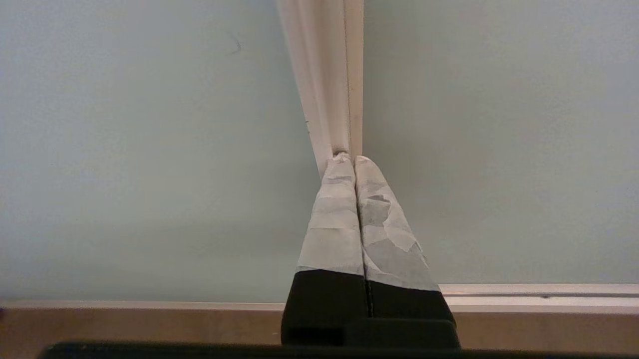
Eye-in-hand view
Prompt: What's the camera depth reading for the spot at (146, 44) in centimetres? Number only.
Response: 20.0

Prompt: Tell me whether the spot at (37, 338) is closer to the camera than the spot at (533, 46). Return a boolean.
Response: false

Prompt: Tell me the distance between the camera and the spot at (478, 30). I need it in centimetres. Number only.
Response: 19.5

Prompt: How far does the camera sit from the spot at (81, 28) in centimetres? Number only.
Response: 19.5

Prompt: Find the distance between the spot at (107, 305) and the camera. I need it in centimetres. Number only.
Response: 78.5

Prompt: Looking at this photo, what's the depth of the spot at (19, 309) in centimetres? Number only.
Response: 84.5

